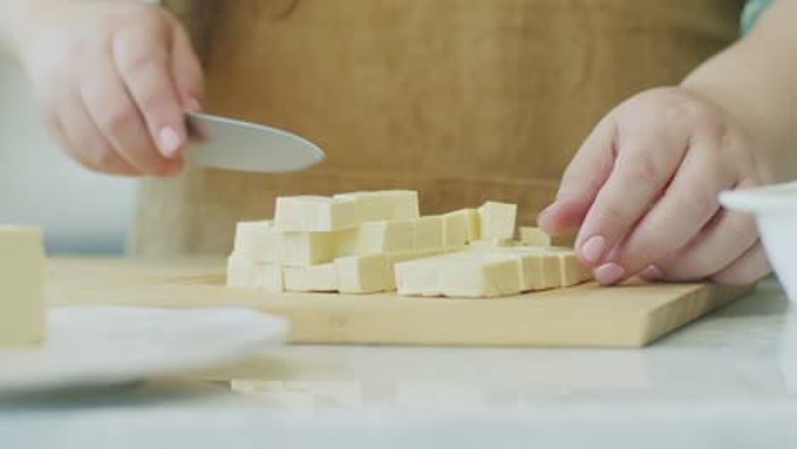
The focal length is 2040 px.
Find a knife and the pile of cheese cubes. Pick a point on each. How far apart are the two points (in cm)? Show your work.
Knife: pixel (247, 147), depth ~ 104.3 cm
Pile of cheese cubes: pixel (394, 249), depth ~ 98.5 cm
Difference in the image plane ~ 9.1 cm
Depth difference = 104.3 - 98.5 = 5.8 cm
Straight-line distance = sqrt(difference in the image plane**2 + depth difference**2) = sqrt(9.1**2 + 5.8**2) = 10.8 cm
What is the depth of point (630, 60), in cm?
135.6
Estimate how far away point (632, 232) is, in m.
0.984
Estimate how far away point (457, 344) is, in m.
0.856
